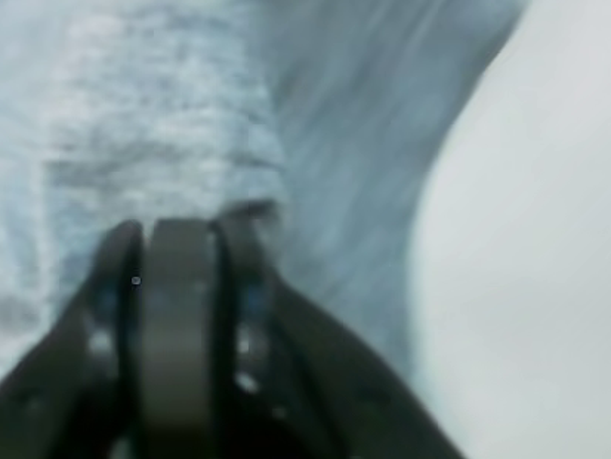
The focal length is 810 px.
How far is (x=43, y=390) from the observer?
0.084 meters

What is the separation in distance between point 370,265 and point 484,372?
3.9 centimetres

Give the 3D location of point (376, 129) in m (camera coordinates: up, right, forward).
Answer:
(0.023, 0.016, 0.195)

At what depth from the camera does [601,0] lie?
210 millimetres

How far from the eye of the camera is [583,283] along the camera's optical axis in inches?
8.03

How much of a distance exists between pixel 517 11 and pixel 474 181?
42 millimetres

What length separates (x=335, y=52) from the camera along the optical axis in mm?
194

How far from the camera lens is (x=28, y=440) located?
0.248ft

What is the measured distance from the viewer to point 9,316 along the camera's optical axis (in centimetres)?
18.0

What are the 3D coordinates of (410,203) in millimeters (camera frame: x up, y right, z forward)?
(6, 25, 200)

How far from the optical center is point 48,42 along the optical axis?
7.52 inches

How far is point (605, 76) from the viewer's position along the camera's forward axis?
8.20 inches

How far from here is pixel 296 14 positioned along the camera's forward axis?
0.193 metres

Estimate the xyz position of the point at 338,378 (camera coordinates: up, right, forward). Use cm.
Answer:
(-1.6, 0.3, 8.8)
